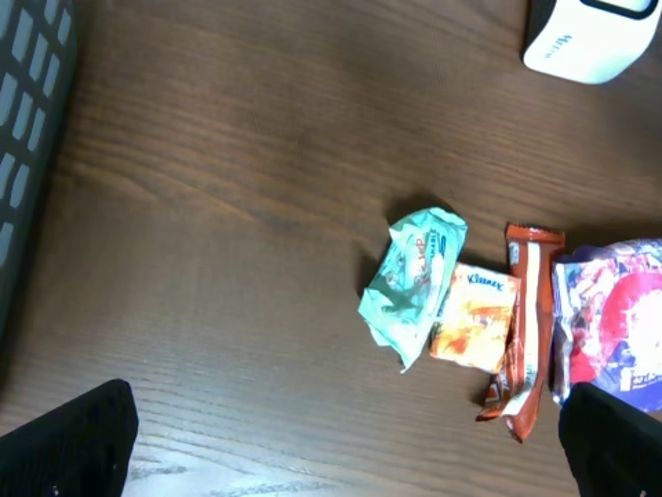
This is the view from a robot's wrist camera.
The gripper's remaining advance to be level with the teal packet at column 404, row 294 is 8 inches.
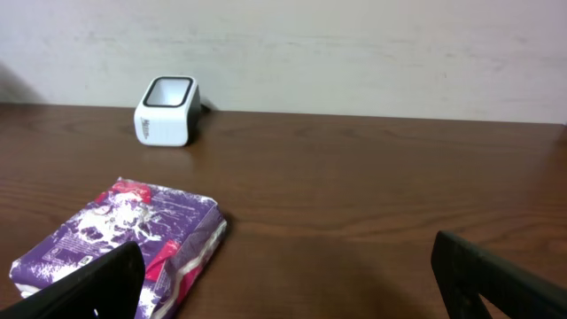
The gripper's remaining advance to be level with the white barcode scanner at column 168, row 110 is 15 inches.
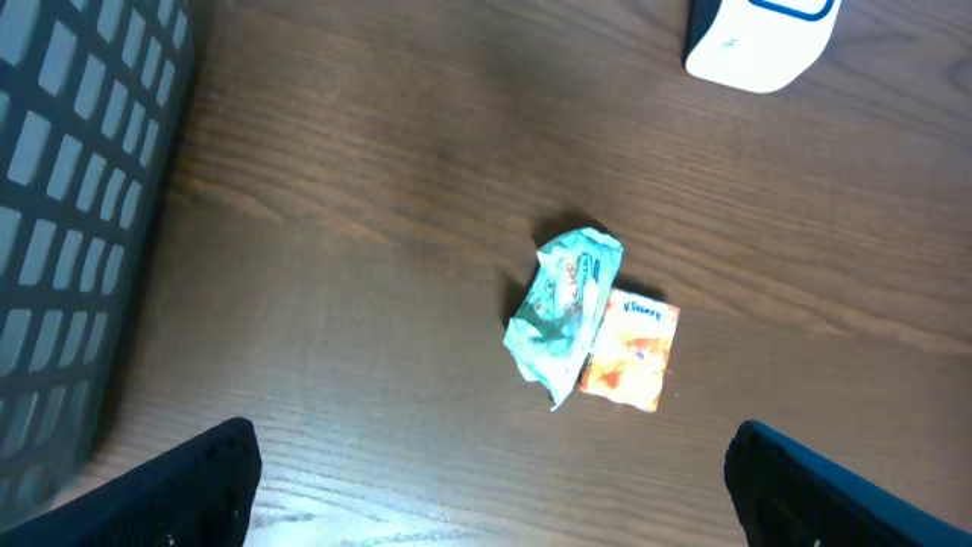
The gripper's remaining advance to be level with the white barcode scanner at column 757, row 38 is 13 inches.
